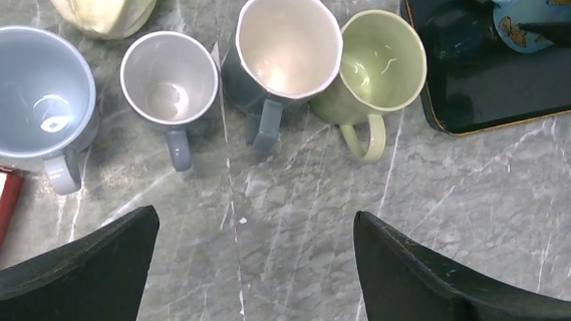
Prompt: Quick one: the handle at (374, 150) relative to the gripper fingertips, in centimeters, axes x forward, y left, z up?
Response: (18.5, -9.5, 3.5)

